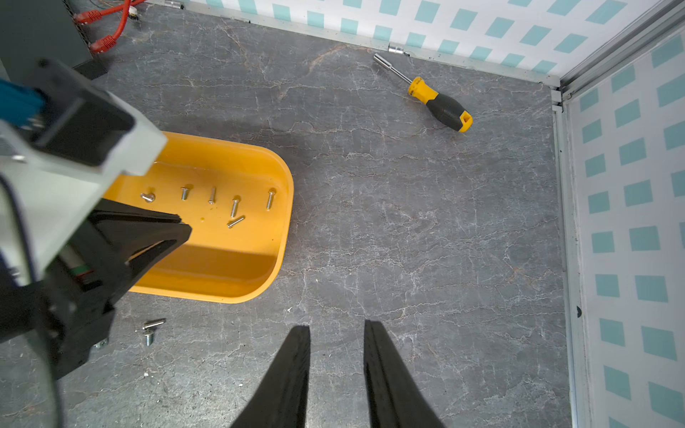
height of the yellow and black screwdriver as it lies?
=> 0.032 metres
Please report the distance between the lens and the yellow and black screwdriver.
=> 0.367 metres
